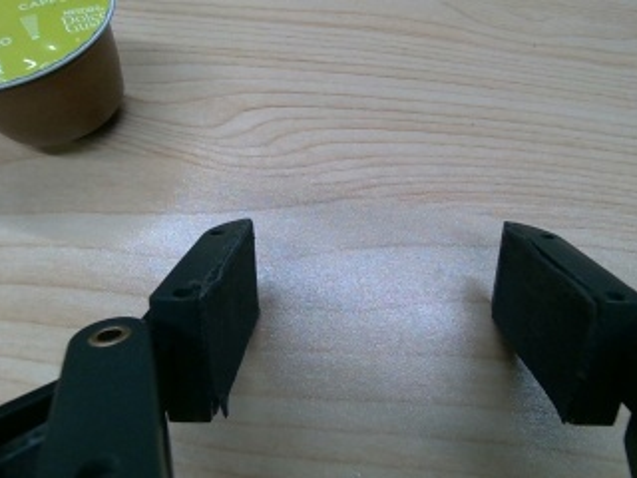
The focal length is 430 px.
i need the depth for the green-topped capsule
[cm] Reply in plain English.
=> About 10.1 cm from the camera.
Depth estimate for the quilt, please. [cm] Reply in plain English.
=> I'd need a view that shows the quilt, and this one doesn't.
